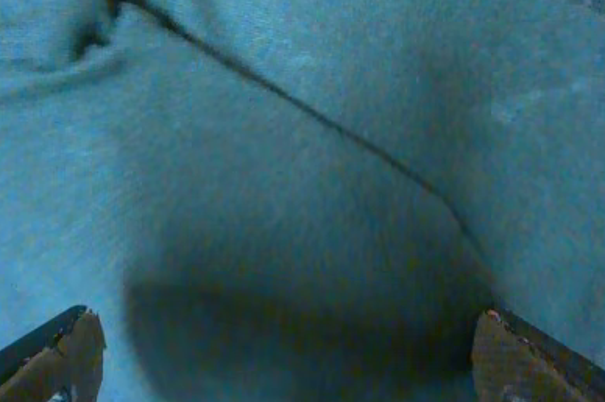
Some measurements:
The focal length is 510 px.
sideways and up-down fingertip shift to the black cloth at (245, 111)	Left: 0.009 m, then up: 0.032 m.
forward reach from fingertips to the black cloth at (245, 111)	0.034 m.
